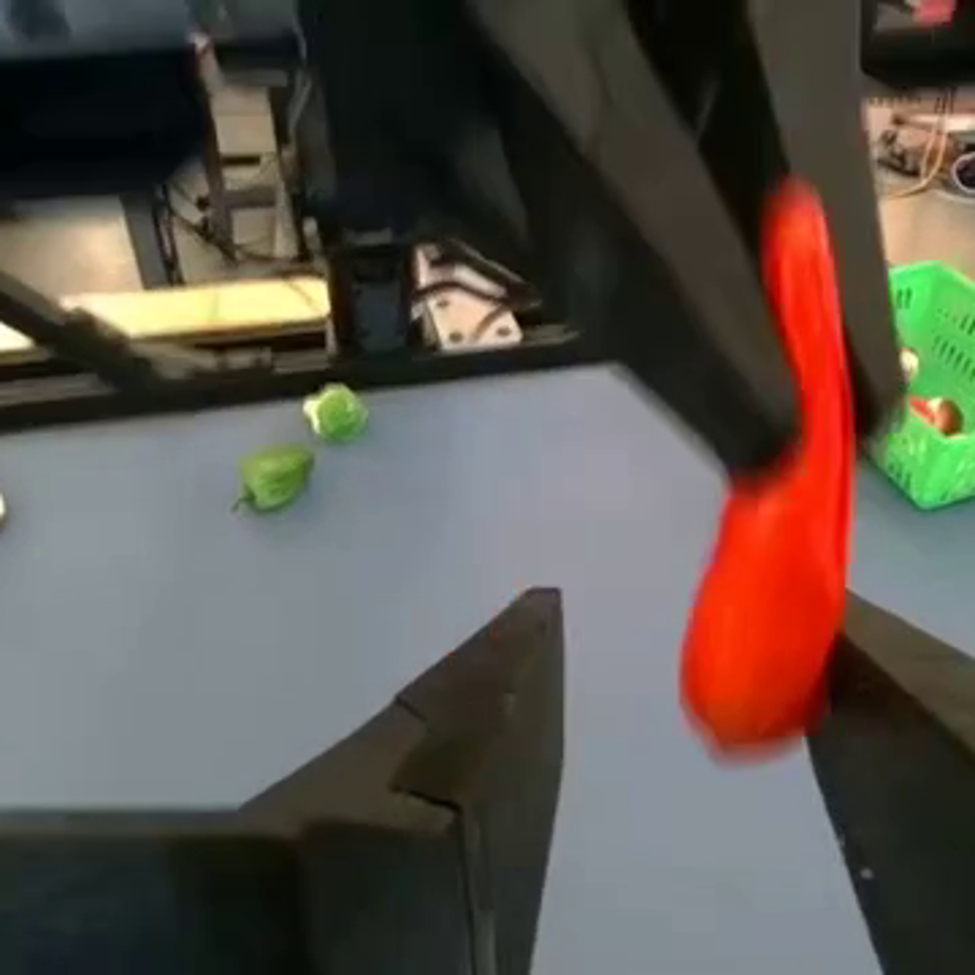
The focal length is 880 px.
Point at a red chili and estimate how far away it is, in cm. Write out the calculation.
Location: (784, 488)
Opposite edges: (740, 757), (834, 254)
Span in pixels = sqrt((834 - 740)^2 + (757 - 254)^2) = 512 px
Real span: about 5.0 cm
Depth = focal length * real span / span in pixels = 880 * 5.0 / 512 = 8.6 cm
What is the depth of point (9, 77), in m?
0.12
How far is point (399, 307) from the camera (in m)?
0.52
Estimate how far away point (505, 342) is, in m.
0.55
